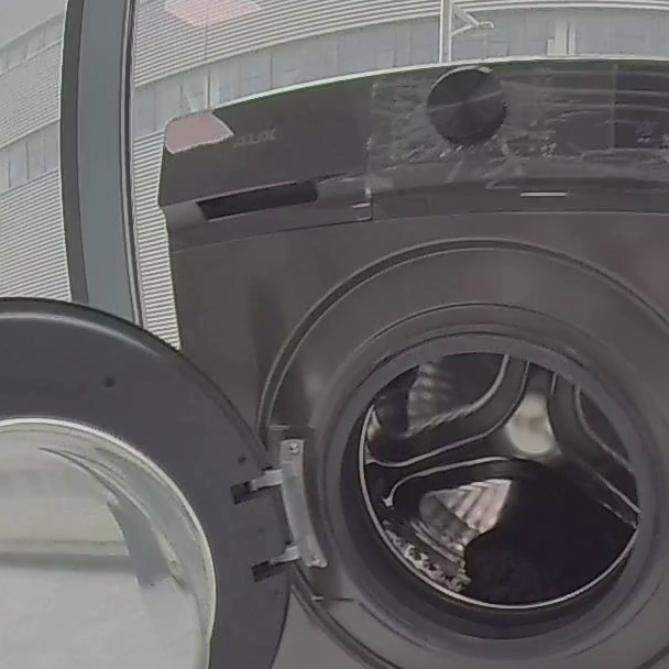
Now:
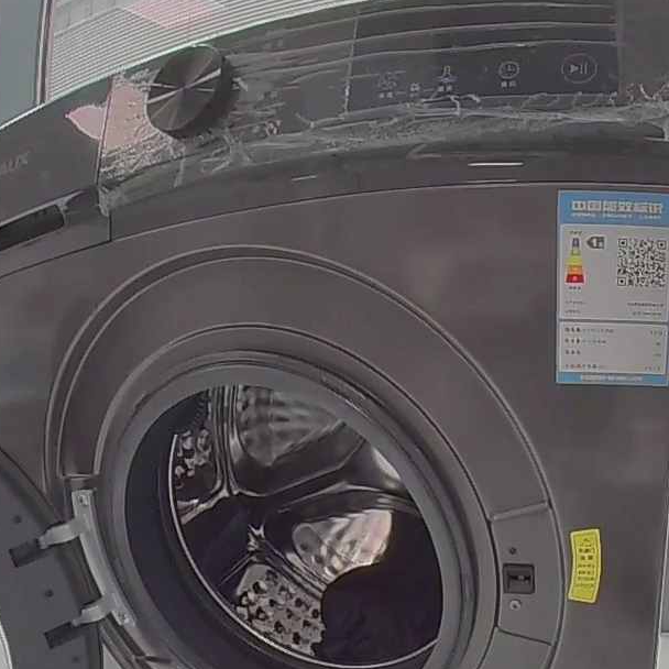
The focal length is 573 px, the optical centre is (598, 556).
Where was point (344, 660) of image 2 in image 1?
[506, 602]
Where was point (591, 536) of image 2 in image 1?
out of view
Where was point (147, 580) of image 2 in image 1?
[348, 523]
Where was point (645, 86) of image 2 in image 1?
out of view
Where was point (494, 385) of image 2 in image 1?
out of view
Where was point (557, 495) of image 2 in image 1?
out of view
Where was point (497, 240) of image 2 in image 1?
out of view
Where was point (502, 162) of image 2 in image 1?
out of view
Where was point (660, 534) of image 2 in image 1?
out of view
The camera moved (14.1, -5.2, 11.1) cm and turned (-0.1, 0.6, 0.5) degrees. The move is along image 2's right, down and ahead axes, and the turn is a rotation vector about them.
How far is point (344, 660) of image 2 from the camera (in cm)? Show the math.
Same point in image 1: (506, 602)
Lens distortion: too large to triangulate
Depth ≈ 55.0 cm
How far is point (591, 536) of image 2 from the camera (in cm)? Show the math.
Same point in image 1: out of view, so can't triangulate
Depth ≈ 37.5 cm
